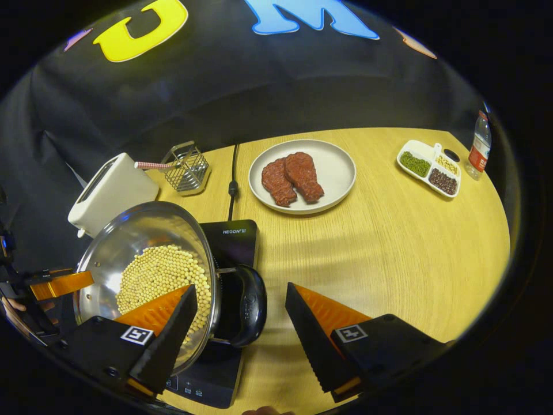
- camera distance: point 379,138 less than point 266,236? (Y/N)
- N
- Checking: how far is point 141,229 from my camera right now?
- Around 8.6 inches
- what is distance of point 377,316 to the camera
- Around 7.1 inches
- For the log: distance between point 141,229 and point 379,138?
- Around 23.0 inches
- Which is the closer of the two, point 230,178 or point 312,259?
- Point 312,259
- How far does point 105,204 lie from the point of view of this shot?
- Around 9.8 inches
